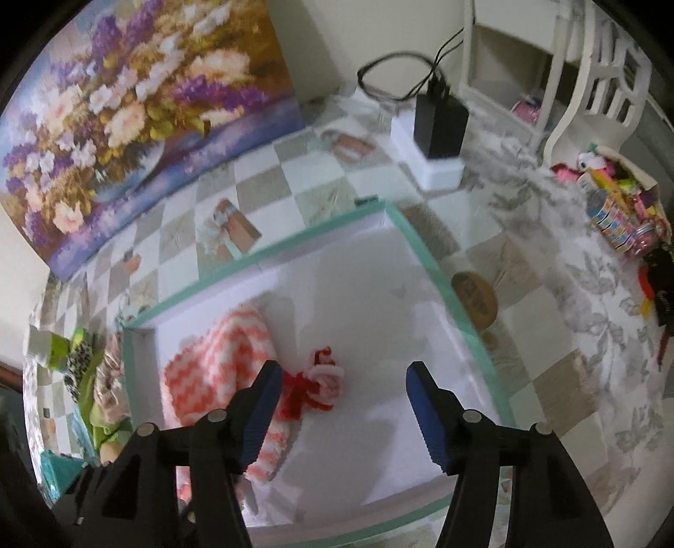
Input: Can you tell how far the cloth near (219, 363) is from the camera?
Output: Its depth is about 17.0 cm.
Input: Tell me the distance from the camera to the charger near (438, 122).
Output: Maybe 18.2 cm.
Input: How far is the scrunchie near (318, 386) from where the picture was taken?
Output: Its depth is about 16.7 cm.
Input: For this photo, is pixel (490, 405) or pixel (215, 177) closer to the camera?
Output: Should be pixel (490, 405).
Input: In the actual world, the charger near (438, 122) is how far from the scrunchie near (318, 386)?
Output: About 23.9 cm apart.
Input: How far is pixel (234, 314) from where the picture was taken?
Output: I'd say 18.8 cm.
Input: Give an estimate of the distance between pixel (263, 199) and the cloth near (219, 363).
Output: Roughly 18.6 cm in a straight line.
